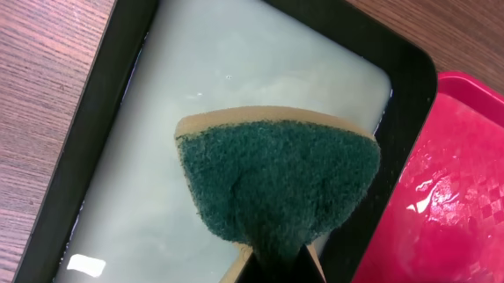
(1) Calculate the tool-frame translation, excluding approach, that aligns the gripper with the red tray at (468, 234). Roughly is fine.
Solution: 0.17 m to the right and 0.11 m down
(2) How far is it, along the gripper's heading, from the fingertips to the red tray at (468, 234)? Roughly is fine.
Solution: 0.14 m
